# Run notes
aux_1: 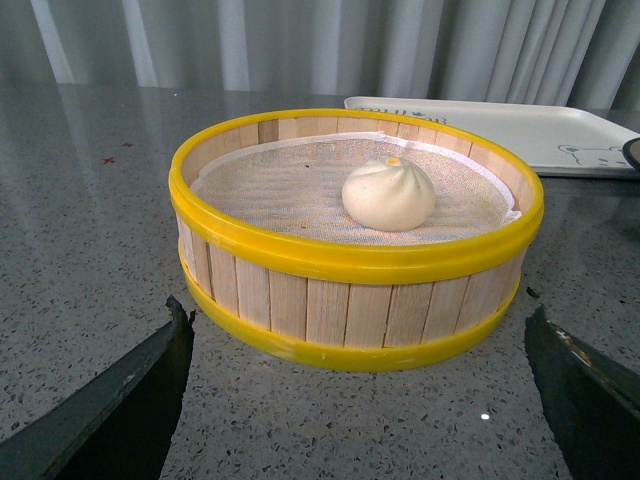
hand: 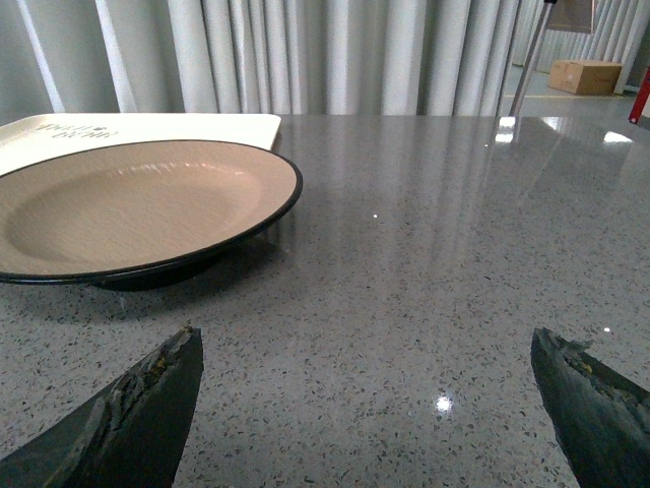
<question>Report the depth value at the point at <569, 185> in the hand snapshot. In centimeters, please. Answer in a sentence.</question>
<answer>Along the camera's viewing axis, the point at <569, 185> in the hand snapshot is 41.9 centimetres out.</answer>
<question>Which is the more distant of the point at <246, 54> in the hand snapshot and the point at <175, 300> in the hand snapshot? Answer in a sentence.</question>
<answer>Of the point at <246, 54> in the hand snapshot and the point at <175, 300> in the hand snapshot, the one with the larger depth is the point at <246, 54> in the hand snapshot.</answer>
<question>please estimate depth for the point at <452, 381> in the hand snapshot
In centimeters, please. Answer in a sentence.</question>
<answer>From the look of it, the point at <452, 381> in the hand snapshot is 19.5 centimetres from the camera.</answer>
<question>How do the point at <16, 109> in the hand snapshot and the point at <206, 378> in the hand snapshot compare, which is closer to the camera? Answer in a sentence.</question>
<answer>Comparing how far the point at <16, 109> in the hand snapshot and the point at <206, 378> in the hand snapshot are from the camera, the nearer is the point at <206, 378> in the hand snapshot.</answer>
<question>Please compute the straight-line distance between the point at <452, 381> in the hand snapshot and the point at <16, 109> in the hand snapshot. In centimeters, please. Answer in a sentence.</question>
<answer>The point at <452, 381> in the hand snapshot and the point at <16, 109> in the hand snapshot are 85.0 centimetres apart.</answer>
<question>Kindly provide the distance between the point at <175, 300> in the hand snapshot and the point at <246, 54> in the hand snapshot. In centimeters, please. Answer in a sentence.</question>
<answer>The distance of the point at <175, 300> in the hand snapshot from the point at <246, 54> in the hand snapshot is about 51.4 centimetres.</answer>
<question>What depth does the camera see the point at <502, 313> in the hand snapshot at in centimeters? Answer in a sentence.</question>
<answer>Along the camera's viewing axis, the point at <502, 313> in the hand snapshot is 24.0 centimetres out.</answer>
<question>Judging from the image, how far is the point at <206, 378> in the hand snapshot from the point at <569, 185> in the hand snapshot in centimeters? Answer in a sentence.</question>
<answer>Measured in 3D, the distance from the point at <206, 378> in the hand snapshot to the point at <569, 185> in the hand snapshot is 40.5 centimetres.</answer>
